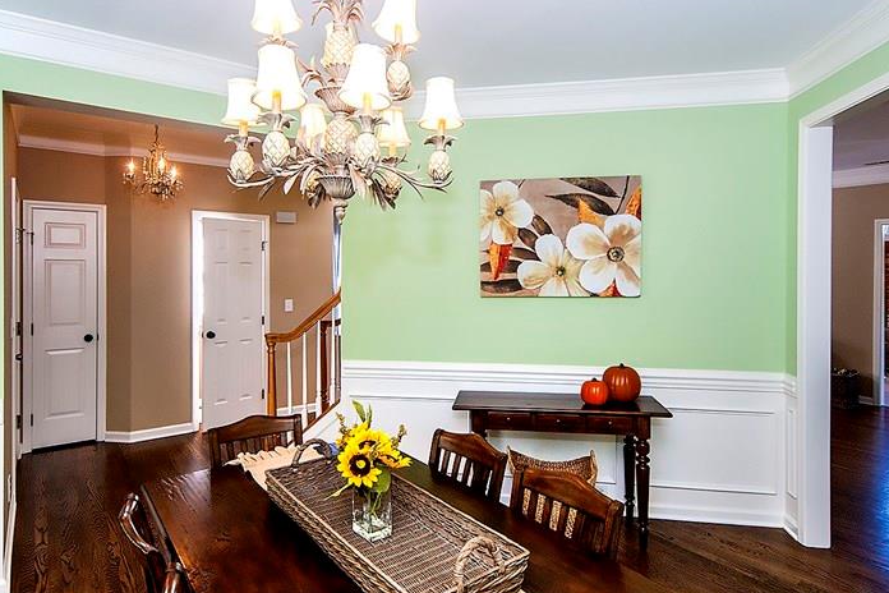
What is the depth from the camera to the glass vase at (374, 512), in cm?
154.8
